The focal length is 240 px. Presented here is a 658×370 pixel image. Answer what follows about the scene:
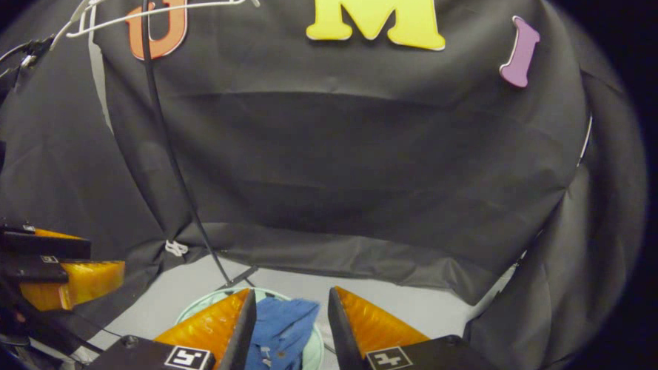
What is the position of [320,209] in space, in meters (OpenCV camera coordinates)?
(-0.032, 0.103, 0.868)

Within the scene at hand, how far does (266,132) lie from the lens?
2.169ft

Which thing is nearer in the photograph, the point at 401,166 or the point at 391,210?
the point at 401,166

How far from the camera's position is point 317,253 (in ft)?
3.43

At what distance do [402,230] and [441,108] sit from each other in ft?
1.86

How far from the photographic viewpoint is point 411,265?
3.415ft

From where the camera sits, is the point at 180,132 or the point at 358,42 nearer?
the point at 358,42

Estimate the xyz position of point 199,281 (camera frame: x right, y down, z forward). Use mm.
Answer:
(-642, 556, 973)

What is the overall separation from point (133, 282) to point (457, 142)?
1573 millimetres

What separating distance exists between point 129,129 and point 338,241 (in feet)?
3.19

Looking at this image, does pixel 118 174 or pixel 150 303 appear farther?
pixel 150 303

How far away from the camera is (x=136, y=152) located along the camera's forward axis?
62.1 cm

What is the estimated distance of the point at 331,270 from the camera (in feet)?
3.56

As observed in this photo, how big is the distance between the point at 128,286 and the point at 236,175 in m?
0.93

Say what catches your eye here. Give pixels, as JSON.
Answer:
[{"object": "hamper", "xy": [195, 306]}]

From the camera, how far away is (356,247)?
1.04m

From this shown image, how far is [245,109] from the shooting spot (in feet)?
2.00

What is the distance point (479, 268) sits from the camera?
0.98m
